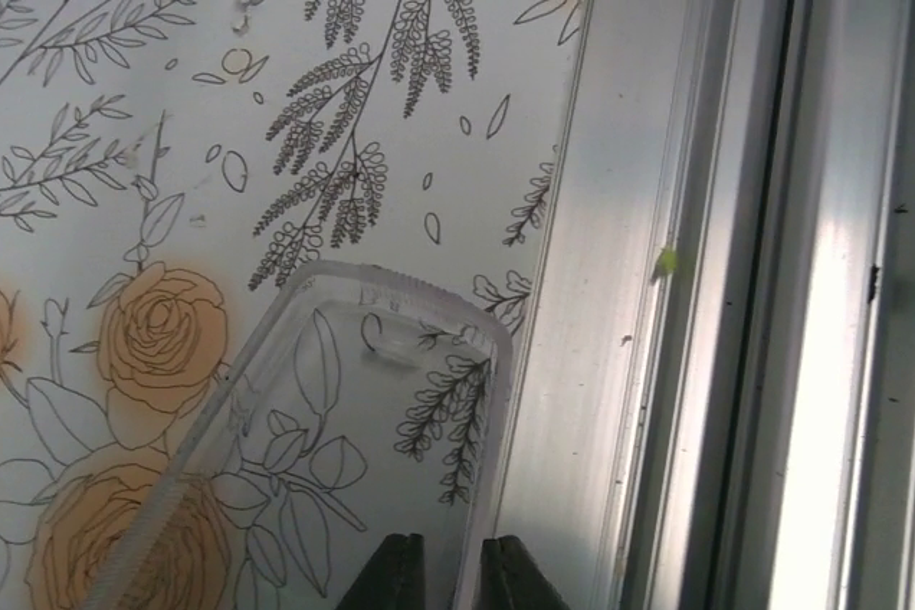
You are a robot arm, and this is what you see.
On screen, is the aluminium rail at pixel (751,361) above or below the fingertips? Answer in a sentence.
The aluminium rail at pixel (751,361) appears above the fingertips in the photo.
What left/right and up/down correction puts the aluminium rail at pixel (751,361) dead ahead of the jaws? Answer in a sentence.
I'd say 49 mm right and 25 mm up.
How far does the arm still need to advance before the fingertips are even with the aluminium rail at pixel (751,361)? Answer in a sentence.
It's 21 mm.
